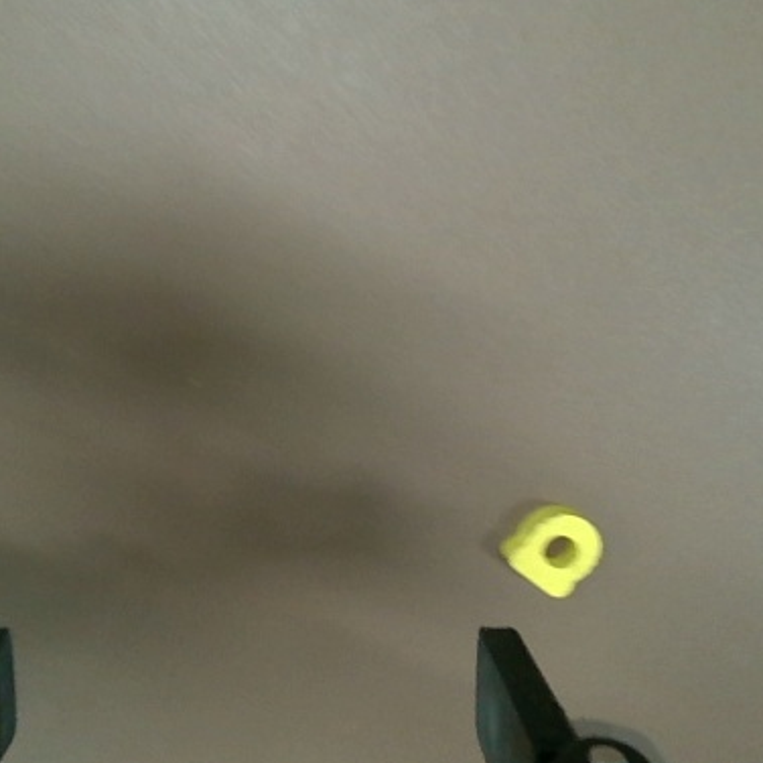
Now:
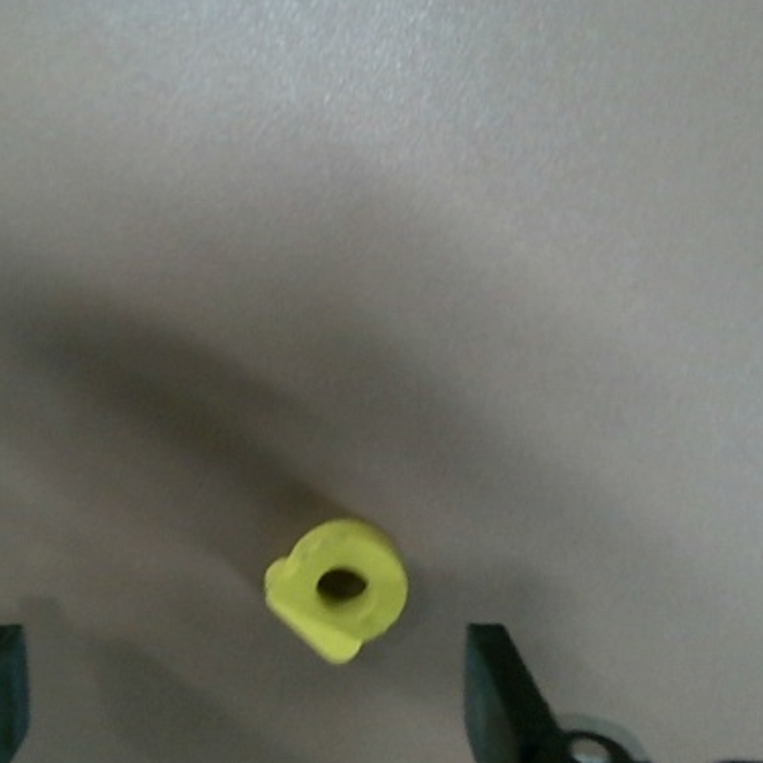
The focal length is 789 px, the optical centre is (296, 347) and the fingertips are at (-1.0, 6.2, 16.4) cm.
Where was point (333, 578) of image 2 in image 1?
[550, 544]
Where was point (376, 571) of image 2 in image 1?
[580, 536]
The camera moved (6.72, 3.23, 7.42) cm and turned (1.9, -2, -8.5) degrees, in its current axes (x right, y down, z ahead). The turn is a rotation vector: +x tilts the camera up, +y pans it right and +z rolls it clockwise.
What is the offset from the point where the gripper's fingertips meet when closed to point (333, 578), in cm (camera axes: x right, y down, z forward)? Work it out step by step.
Match in image 1: (550, 544)
Lens distortion: small
Corrected for the turn = (550, 544) rotated by (-1.9, 2, 8.5) degrees = (549, 613)
Disparity in x = 549 - 333 = 216 px
Pixels from centre = 549 - 296 = 253 px
Depth = (focal length * move right - pixels from centre * move ahead) / disparity = (789 * 6.72 - 253 * 7.42) / 216 = (5302.08 - 1877.26) / 216 = 3424.82 / 216 = 15.9 cm
Right of the camera = (x - centre x) * depth / focal length = (333 - 296) * 15.9 / 789 = 0.7 cm
Down from the camera = (y - centre y) * depth / focal length = (578 - 347) * 15.9 / 789 = 4.7 cm
From the fingertips = (right, down, depth) - fingertips = (0.7, 4.7, 15.9) - (-1.0, 6.2, 16.4) = (1.7, -1.5, -0.5) cm
Would closing now pinch that exact spot? maybe
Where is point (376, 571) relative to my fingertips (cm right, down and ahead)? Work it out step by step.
Match in image 1: (580, 536)
Lens distortion: small
Corrected for the turn = (580, 536) rotated by (-1.9, 2, 8.5) degrees = (580, 609)
Disparity in x = 580 - 376 = 204 px
Pixels from centre = 580 - 296 = 284 px
Depth = (focal length * move right - pixels from centre * move ahead) / disparity = (789 * 6.72 - 284 * 7.42) / 204 = (5302.08 - 2107.28) / 204 = 3194.8 / 204 = 15.7 cm
Right of the camera = (x - centre x) * depth / focal length = (376 - 296) * 15.7 / 789 = 1.6 cm
Down from the camera = (y - centre y) * depth / focal length = (571 - 347) * 15.7 / 789 = 4.5 cm
From the fingertips = (right, down, depth) - fingertips = (1.6, 4.5, 15.7) - (-1.0, 6.2, 16.4) = (2.6, -1.7, -0.7) cm
Would closing now pinch that exact spot? no
